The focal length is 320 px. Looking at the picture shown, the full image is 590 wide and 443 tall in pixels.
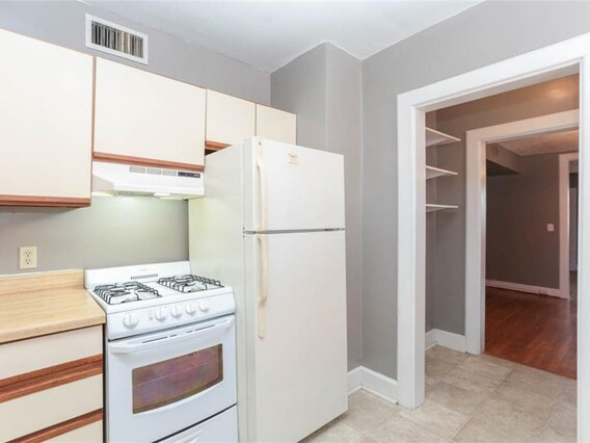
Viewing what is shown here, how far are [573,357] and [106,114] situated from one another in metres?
4.48

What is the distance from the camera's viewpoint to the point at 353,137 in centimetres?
262

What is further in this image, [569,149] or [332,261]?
[569,149]

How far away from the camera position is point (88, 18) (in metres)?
1.93

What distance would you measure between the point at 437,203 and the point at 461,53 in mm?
1909

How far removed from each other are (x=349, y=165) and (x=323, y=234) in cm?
79

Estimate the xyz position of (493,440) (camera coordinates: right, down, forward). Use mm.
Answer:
(1222, 1348, 2005)

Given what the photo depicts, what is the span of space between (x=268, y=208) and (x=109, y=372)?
1.07m

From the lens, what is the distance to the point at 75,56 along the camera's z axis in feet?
5.24

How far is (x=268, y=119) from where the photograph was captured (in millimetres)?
2415

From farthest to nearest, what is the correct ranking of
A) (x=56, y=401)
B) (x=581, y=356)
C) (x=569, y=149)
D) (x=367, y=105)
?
(x=569, y=149), (x=367, y=105), (x=581, y=356), (x=56, y=401)

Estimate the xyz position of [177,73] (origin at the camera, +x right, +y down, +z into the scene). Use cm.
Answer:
(-88, -111, 233)

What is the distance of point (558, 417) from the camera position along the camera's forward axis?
2250 millimetres

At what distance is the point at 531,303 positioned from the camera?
5.34 metres

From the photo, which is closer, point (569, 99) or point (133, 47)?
point (133, 47)

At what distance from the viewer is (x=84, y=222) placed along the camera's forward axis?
192 cm

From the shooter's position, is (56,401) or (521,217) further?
(521,217)

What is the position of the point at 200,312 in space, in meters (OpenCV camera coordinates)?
(-0.50, 0.48, 1.66)

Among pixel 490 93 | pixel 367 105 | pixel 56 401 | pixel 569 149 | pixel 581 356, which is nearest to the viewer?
pixel 56 401

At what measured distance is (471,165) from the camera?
342cm

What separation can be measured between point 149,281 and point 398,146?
6.62 ft

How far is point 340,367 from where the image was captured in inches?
83.7

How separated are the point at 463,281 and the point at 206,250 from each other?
2760 millimetres
